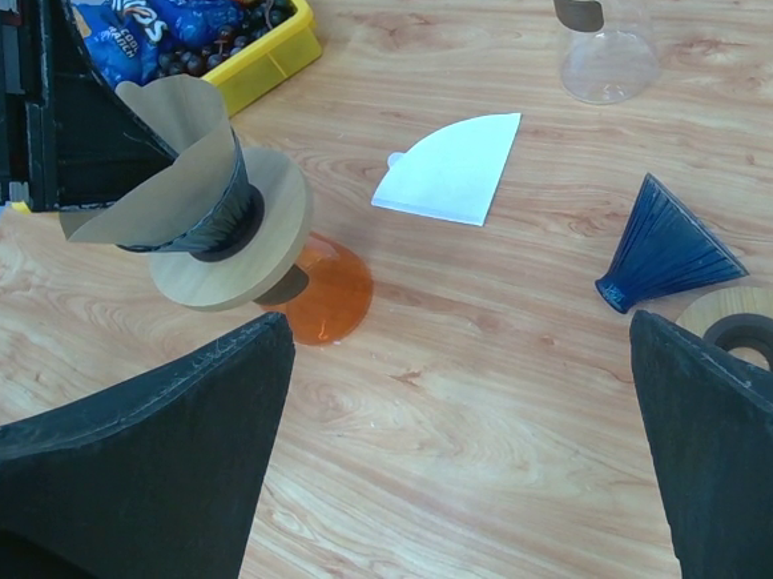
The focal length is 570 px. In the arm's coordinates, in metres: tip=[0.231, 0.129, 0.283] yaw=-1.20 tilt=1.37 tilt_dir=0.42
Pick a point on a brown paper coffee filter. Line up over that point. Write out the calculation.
Brown paper coffee filter: at (178, 103)
Spot straight below the gripper: (566, 466)
Error right in the picture ≈ -0.176 m
Error up in the picture ≈ 0.171 m
Picture right, in the arm's axes = (cos(yaw), sin(yaw)) = (cos(-1.20), sin(-1.20)) = (0.362, -0.932)
Picture up, in the arm's axes = (-sin(yaw), cos(yaw)) = (0.932, 0.362)
Move = error right · picture right + error up · picture up = -0.176 · (0.362, -0.932) + 0.171 · (0.932, 0.362) = (0.096, 0.226) m
Goal = tip + move = (0.231, 0.129) + (0.096, 0.226) = (0.327, 0.355) m
Length of the move = √(0.096² + 0.226²) = 0.246 m
Lined up before the move (within 0.02 m)? 0.246 ≥ 0.02, so no
